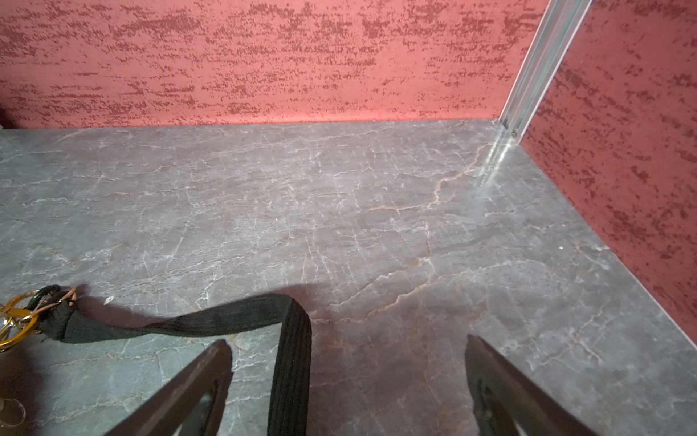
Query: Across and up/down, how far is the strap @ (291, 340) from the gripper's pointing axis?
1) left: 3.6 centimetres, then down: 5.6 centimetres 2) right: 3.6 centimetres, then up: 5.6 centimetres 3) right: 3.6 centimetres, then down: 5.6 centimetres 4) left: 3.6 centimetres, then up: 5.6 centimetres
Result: 1) left: 3.6 centimetres, then down: 5.6 centimetres
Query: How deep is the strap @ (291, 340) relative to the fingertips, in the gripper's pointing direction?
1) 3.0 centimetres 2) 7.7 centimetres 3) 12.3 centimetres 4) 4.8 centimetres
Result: 4) 4.8 centimetres
